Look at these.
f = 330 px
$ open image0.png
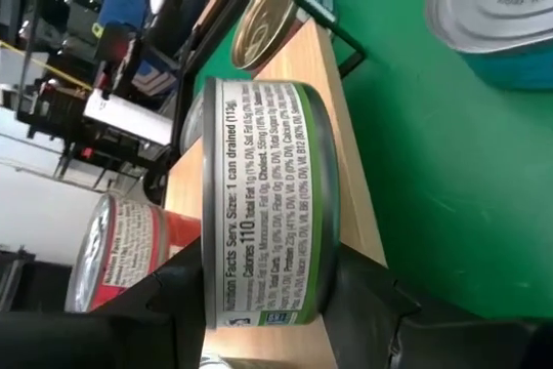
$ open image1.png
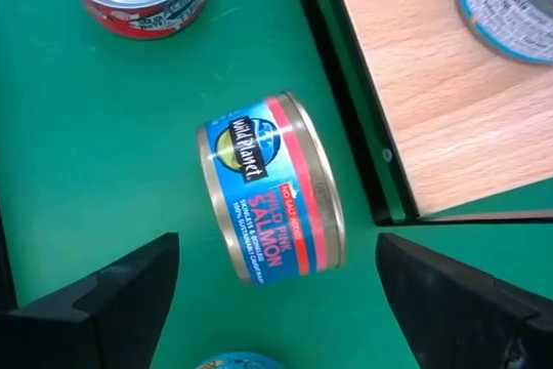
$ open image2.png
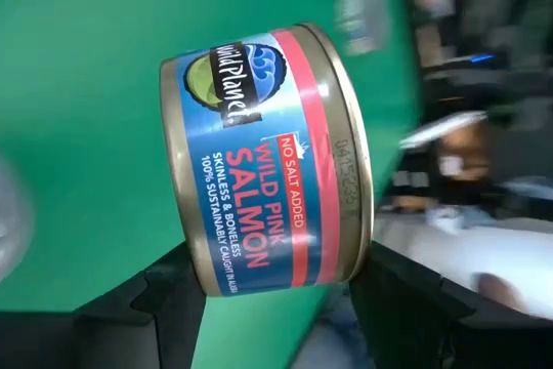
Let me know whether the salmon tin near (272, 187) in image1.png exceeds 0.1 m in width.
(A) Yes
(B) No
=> B
